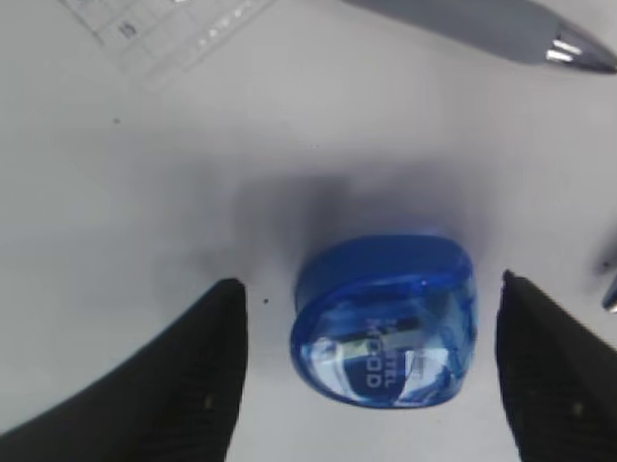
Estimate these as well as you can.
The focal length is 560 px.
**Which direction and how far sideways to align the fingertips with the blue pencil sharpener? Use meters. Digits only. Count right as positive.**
+0.002

